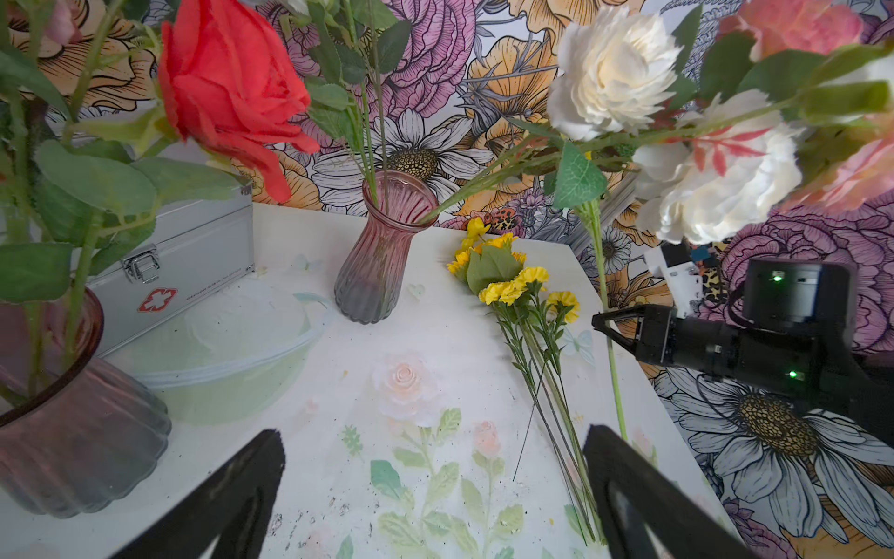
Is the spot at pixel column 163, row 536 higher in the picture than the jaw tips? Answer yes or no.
no
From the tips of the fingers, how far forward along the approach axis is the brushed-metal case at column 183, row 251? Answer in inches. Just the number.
10.2
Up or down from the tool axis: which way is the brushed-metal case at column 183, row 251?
down
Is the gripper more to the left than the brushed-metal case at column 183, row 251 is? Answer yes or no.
no
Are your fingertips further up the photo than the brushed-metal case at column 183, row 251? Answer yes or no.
no
